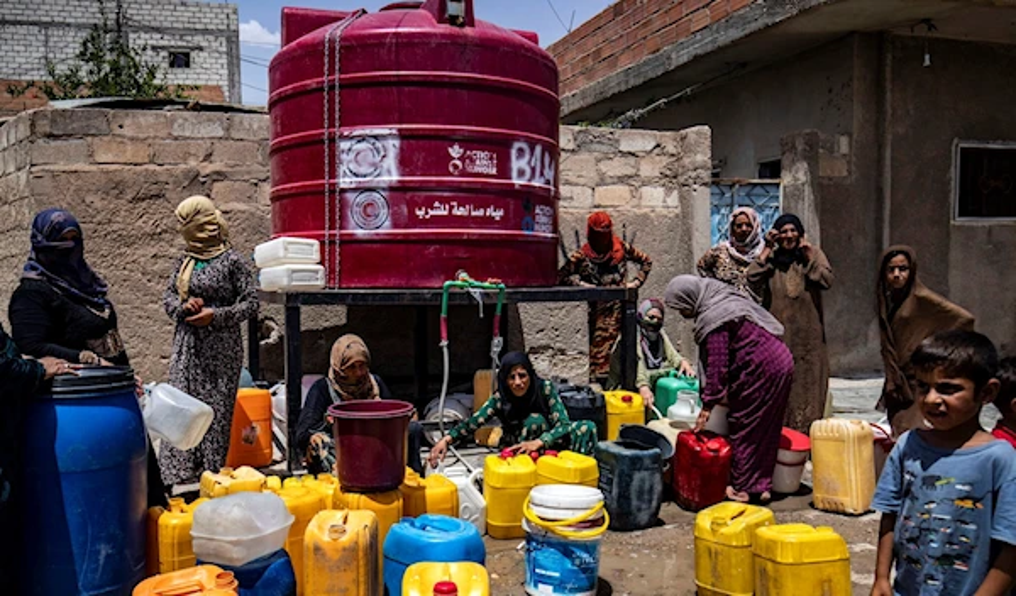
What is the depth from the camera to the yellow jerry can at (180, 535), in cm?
297.3
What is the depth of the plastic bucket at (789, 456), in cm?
459.8
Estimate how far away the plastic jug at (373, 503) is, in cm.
324.4
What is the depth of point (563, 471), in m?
3.881
